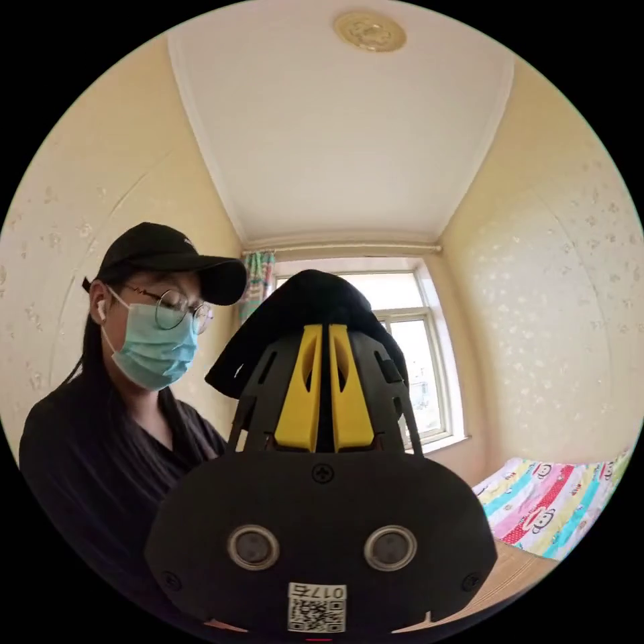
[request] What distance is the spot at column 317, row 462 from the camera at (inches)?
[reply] about 2 inches
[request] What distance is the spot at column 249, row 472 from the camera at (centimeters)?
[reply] about 4 centimeters
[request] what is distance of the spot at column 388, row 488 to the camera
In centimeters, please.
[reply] about 4 centimeters
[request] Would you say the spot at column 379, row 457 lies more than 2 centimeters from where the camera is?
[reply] yes
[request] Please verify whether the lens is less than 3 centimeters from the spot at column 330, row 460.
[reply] no
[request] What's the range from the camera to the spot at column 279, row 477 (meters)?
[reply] about 0.04 meters
